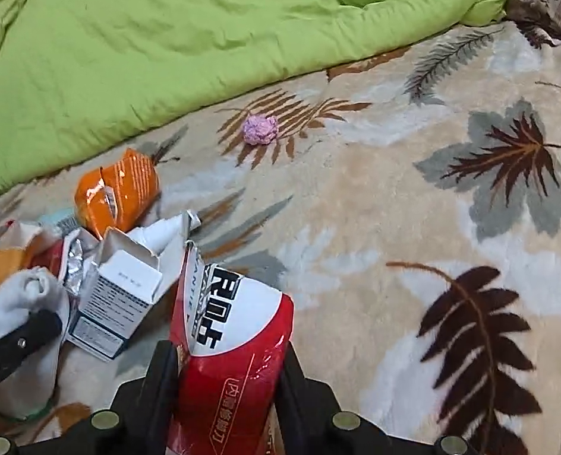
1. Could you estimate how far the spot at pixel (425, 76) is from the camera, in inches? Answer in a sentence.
Along the camera's viewing axis, the spot at pixel (425, 76) is 14in out.
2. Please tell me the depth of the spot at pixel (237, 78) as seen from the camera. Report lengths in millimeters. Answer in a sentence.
Measured from the camera, the spot at pixel (237, 78) is 412mm away.
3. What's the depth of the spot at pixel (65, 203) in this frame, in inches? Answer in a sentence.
The spot at pixel (65, 203) sits 15in from the camera.
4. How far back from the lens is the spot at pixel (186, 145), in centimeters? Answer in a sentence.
Seen from the camera, the spot at pixel (186, 145) lies at a depth of 37cm.
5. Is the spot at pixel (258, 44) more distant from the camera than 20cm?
Yes.
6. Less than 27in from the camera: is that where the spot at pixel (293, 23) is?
Yes.
